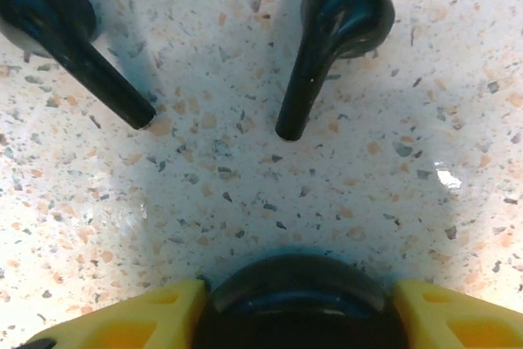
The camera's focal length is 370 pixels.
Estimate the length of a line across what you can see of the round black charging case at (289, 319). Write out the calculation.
Real size ≈ 4.3 cm
Edge pixels: (200, 319), (399, 319)
Size in pixels = 399 - 200 = 199 px
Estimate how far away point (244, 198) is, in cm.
8.4
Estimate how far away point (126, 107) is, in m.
0.07
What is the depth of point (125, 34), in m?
0.07
